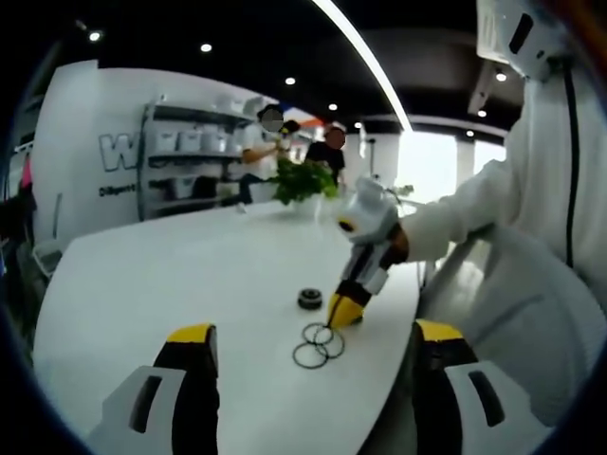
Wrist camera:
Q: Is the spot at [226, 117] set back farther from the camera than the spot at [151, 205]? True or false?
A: True
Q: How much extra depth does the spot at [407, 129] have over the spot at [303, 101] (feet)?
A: Approximately 2.5 feet
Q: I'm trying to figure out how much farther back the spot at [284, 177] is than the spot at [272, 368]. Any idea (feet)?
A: Approximately 2.4 feet
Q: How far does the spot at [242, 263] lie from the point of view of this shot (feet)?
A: Approximately 1.6 feet
